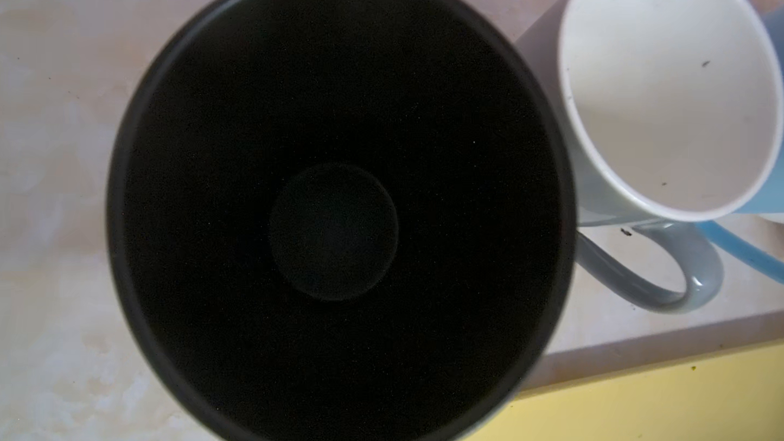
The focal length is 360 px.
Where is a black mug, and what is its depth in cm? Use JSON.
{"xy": [342, 204], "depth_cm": 14.5}
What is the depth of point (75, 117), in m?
0.17
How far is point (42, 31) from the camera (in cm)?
17.3
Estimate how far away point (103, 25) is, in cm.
17.8
